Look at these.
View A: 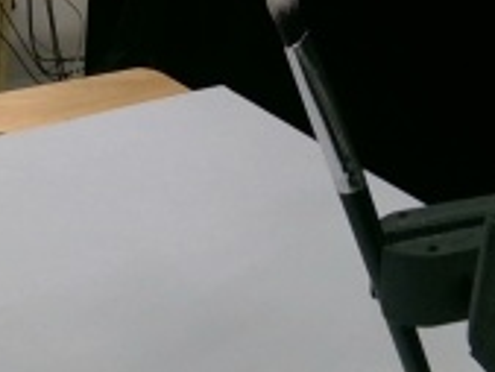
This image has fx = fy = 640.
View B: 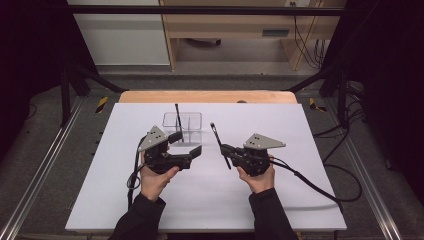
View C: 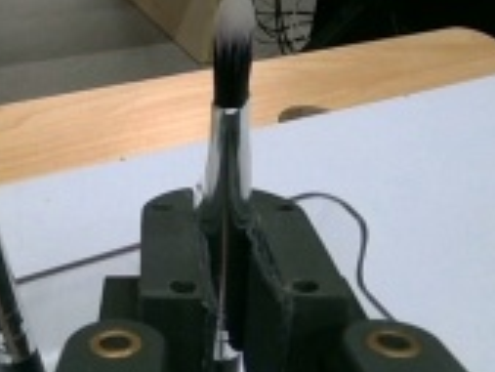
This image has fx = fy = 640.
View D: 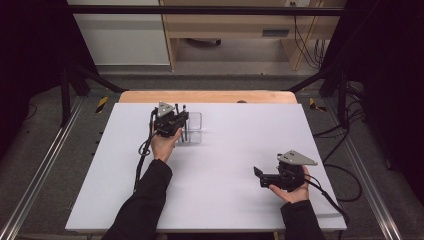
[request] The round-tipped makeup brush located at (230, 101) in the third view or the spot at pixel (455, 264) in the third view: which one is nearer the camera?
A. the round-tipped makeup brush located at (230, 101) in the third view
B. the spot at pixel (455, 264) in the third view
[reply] A
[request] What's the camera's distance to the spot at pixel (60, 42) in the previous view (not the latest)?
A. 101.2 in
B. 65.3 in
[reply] B
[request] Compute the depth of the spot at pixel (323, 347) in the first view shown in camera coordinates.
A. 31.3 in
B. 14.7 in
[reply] B
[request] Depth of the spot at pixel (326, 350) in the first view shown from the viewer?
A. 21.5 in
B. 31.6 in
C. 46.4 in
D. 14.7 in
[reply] D
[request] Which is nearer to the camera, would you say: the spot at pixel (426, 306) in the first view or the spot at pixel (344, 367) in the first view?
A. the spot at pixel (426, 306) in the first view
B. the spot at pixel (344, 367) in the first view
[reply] A
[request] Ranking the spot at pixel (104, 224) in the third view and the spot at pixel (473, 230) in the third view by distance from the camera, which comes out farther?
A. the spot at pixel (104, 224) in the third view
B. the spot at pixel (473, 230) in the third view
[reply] B
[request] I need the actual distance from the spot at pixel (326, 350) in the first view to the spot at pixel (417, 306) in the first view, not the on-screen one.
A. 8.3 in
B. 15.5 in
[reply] A
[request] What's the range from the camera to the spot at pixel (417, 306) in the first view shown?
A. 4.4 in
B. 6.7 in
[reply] B
